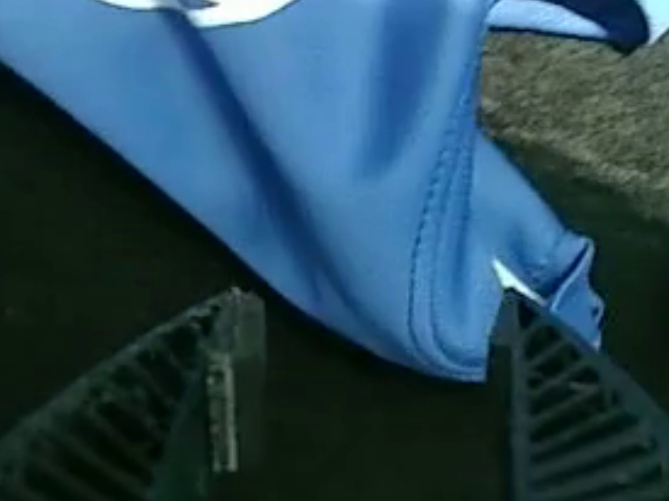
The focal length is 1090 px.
- Where along the depth axis is the spot at pixel (638, 130), counting from the camera?
A: 20.3 in
B: 9.7 in
C: 2.2 in
D: 4.6 in
- B
- From this vantage point, how far off is the spot at pixel (339, 15)?
A: 8.1 in
B: 5.4 in
- A
- I'd like the distance from the camera to the spot at pixel (409, 171).
A: 8.3 in
B: 12.1 in
C: 17.7 in
D: 25.8 in
- A
- Estimate the true distance between the spot at pixel (521, 169) and the spot at pixel (327, 424).
A: 1.9 in
B: 3.0 in
C: 1.3 in
D: 4.7 in
- B
- Between the spot at pixel (105, 290) and the spot at pixel (409, 171), how far is it?
A: 0.8 in
B: 3.2 in
C: 0.4 in
D: 1.6 in
- B
